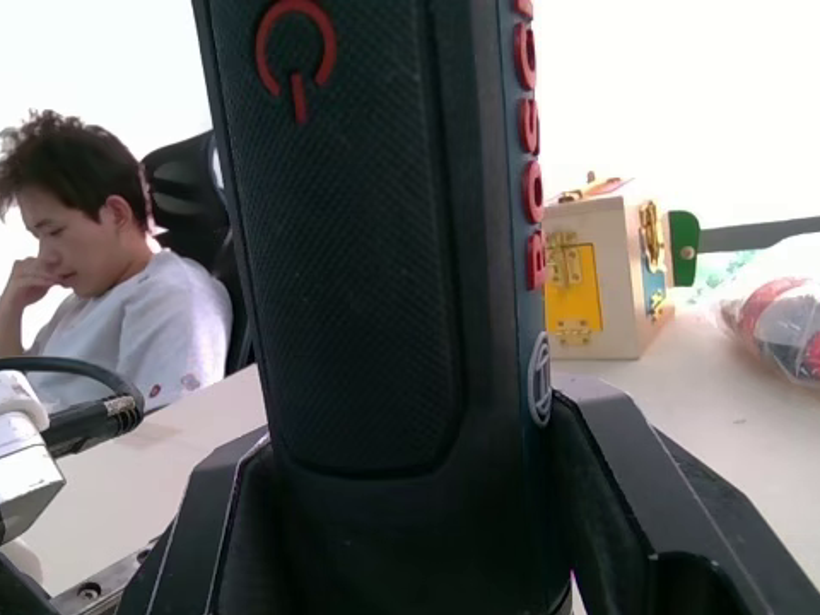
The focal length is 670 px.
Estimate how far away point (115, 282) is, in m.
1.09
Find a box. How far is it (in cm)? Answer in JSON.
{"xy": [610, 260], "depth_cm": 51.2}
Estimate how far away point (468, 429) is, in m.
0.07
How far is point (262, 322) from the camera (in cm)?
7.4
